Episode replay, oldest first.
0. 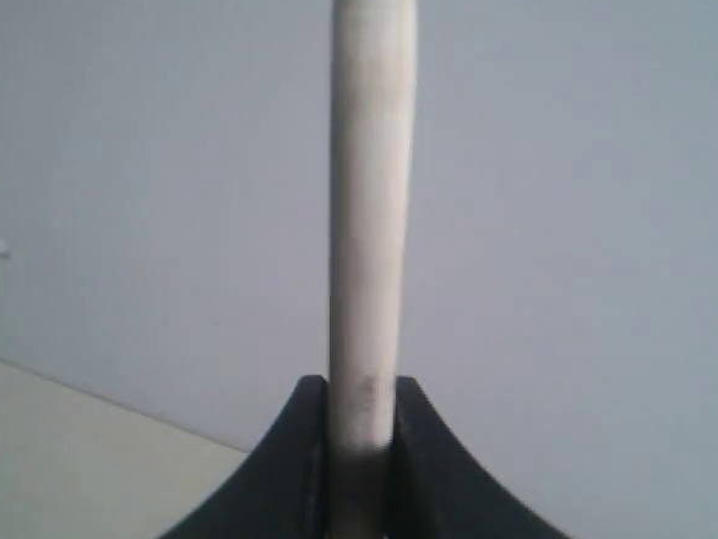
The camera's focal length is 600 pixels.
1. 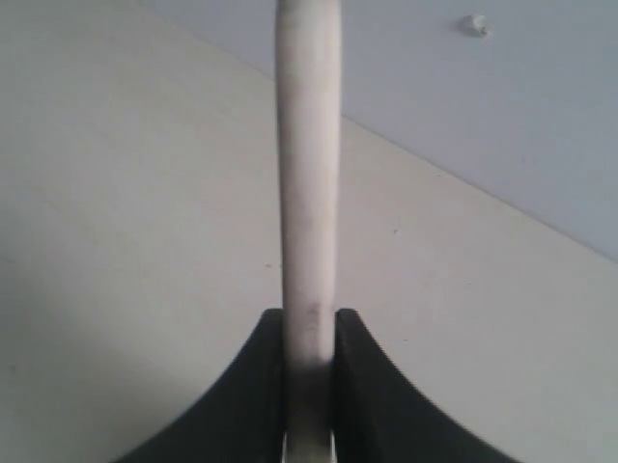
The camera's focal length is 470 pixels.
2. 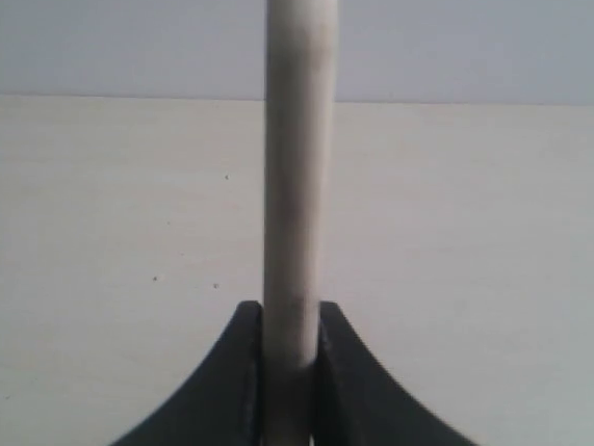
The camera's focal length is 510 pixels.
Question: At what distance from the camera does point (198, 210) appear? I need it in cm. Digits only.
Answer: 37.1

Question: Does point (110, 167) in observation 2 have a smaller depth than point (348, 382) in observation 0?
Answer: no

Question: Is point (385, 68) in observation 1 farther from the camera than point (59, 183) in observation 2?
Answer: yes

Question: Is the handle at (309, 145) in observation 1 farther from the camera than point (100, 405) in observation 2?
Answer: no

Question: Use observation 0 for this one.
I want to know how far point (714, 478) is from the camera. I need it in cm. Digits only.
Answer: 35.4

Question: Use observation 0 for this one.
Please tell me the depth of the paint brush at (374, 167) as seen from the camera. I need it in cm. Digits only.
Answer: 7.5

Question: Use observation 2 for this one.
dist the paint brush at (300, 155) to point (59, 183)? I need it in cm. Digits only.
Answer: 35.2

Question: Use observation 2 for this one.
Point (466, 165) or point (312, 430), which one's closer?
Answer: point (312, 430)

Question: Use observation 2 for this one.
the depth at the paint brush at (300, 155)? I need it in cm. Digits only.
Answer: 7.8

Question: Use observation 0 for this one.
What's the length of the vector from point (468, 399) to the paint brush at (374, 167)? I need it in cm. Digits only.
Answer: 32.5

